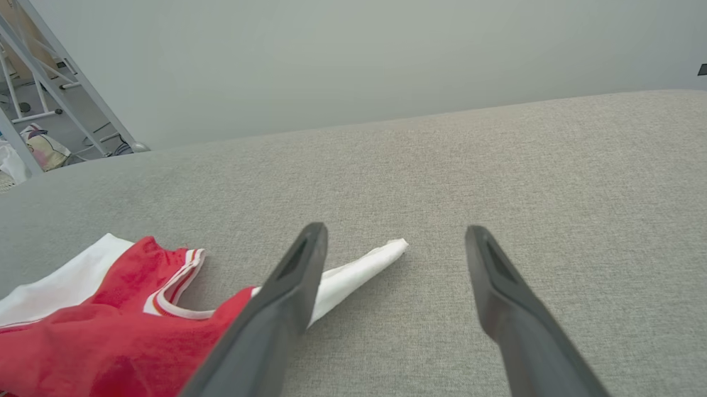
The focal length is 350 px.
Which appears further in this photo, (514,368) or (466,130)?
(466,130)

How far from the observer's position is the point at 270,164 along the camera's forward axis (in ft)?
1.360

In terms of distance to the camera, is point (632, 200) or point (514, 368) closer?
point (514, 368)

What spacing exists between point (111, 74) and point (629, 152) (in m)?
0.892

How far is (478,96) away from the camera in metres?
0.611

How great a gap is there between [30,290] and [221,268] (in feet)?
0.525

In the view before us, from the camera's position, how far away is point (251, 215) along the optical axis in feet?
1.131

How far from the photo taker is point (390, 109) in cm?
66.4

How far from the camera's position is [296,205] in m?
0.340

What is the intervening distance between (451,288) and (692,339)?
142 mm

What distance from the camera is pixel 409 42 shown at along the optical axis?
1.876 feet

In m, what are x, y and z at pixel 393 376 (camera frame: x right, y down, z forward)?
(0.024, 0.108, 0.207)

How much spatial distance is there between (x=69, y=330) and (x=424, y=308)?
0.201 meters

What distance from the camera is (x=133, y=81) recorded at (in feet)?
2.419

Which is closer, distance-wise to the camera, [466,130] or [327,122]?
[466,130]

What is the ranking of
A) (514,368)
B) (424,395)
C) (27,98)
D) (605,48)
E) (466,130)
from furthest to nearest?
(27,98) → (605,48) → (466,130) → (424,395) → (514,368)

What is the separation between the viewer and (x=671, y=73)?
51.7cm

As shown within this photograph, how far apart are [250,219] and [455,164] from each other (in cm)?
20.5

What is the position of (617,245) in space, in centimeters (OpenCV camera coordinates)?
(18.9, 3.4, 23.0)

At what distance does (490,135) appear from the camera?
367 millimetres

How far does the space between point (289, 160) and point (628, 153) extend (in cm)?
34.8

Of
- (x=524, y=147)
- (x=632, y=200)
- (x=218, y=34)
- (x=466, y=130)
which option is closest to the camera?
(x=632, y=200)

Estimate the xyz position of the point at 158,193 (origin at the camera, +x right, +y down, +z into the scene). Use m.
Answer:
(-0.226, -0.006, 0.422)
